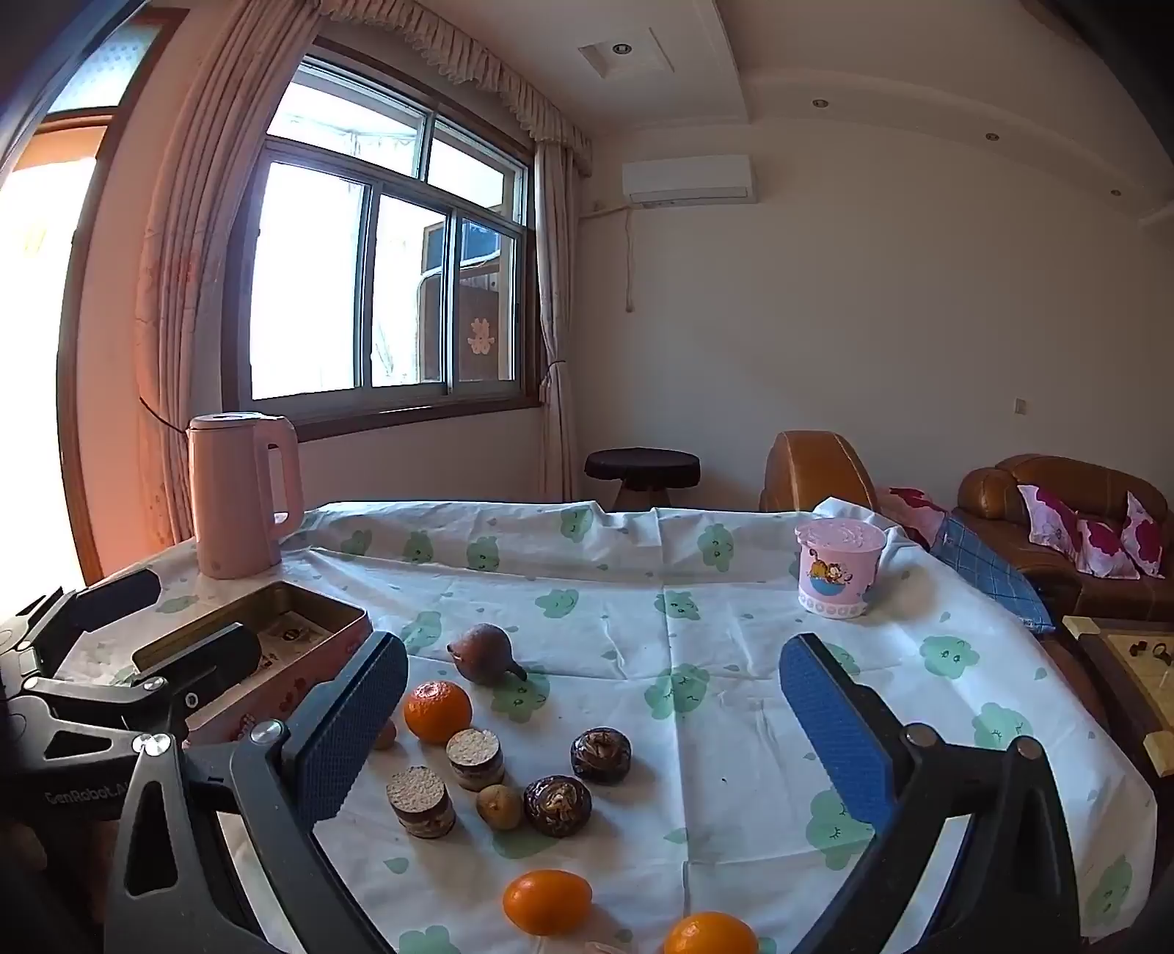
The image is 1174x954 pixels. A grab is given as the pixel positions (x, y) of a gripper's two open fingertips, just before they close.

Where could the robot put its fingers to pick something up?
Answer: [[447, 687], [519, 647]]

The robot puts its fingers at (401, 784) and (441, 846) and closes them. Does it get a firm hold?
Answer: Yes

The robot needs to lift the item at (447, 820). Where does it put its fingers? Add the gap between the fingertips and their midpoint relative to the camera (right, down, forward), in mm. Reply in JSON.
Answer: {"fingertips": [[382, 829], [474, 812]], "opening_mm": 54, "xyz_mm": [-89, 172, 188]}

